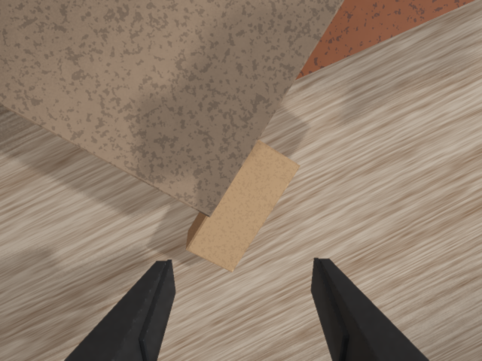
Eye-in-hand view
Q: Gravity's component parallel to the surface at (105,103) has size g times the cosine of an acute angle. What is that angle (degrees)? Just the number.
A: 90
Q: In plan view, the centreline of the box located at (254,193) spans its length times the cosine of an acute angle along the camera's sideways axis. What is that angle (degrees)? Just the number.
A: 58
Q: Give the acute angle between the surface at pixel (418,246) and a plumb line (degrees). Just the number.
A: 90
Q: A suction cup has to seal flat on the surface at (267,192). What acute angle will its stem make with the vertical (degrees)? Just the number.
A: 0
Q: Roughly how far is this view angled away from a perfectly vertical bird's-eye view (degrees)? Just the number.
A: 15
